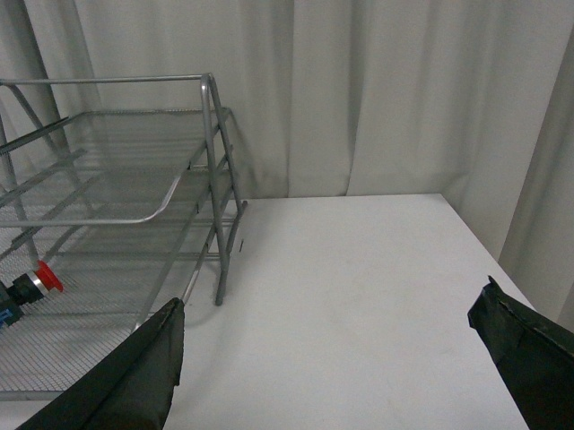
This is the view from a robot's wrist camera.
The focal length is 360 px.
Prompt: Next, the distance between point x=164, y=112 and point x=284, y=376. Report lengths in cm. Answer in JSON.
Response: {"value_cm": 48.3}

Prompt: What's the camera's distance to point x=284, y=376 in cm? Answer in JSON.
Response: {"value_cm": 37.7}

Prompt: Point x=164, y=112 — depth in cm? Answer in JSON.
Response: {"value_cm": 62.6}

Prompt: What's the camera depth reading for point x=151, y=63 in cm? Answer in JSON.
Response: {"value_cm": 59.1}

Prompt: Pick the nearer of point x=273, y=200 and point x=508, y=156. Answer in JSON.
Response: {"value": "point x=508, y=156"}

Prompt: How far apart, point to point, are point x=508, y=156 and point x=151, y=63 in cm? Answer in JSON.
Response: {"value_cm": 63.0}

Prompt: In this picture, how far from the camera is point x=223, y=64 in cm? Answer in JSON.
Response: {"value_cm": 58.6}

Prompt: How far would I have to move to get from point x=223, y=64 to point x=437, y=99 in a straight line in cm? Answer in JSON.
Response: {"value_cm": 37.3}

